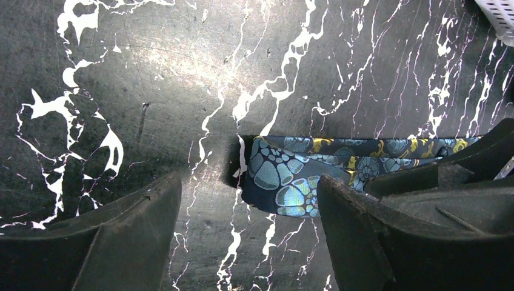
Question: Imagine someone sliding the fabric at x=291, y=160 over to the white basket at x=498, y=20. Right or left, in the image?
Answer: Right

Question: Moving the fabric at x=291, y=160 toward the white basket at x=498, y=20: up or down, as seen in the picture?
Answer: Up

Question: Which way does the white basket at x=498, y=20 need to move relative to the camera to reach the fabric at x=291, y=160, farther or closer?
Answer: Closer

